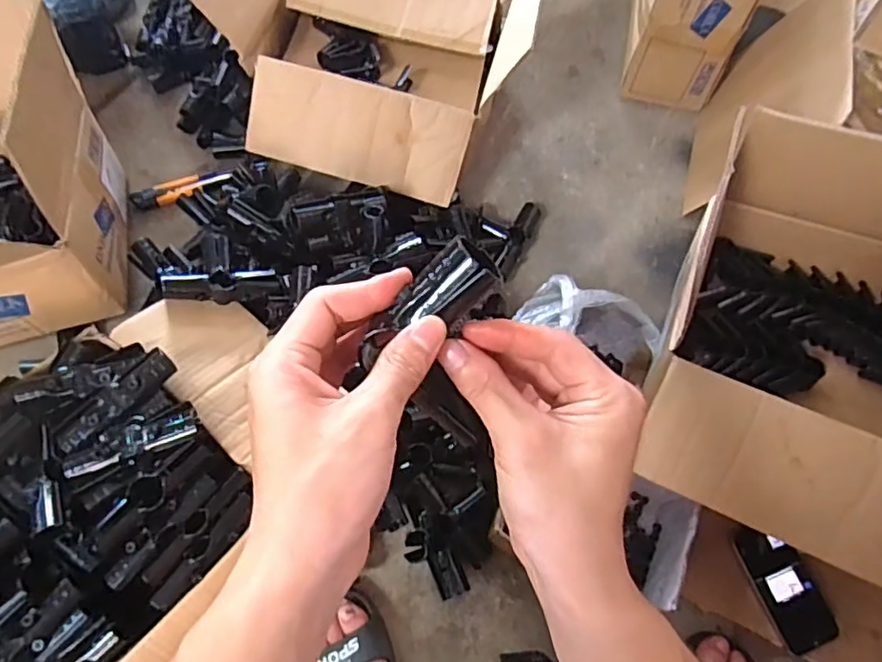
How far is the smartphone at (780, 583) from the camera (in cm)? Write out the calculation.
Opposite edges: (742, 527), (813, 651)
Real size across the line of sight ~ 17.1 cm
Size in the image = sqrt((813 - 742)**2 + (651 - 527)**2) = 143 px
Focal length ~ 600 px
Distance = focal length * real size / size in the image = 600 * 17.1 / 143 = 71.7 cm
